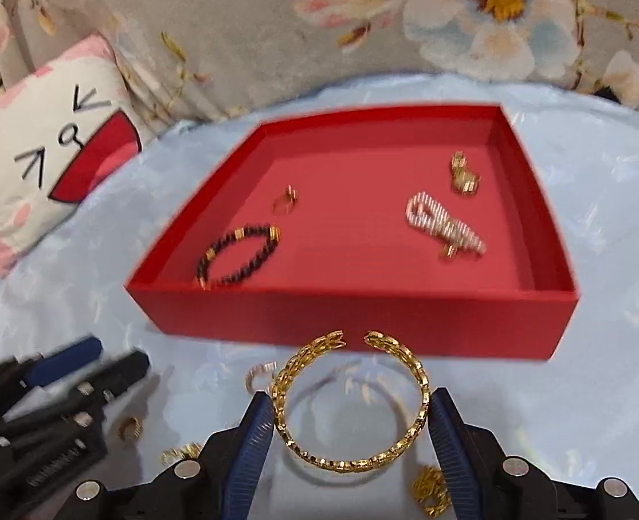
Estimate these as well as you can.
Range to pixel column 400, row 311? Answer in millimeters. 147 millimeters
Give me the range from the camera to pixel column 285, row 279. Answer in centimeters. 23.7 centimeters
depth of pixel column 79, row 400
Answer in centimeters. 12.2 centimeters
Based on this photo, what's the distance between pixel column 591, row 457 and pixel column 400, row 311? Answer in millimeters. 114 millimeters
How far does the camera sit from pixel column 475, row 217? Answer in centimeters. 23.7 centimeters
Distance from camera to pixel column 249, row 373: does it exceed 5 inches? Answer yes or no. Yes
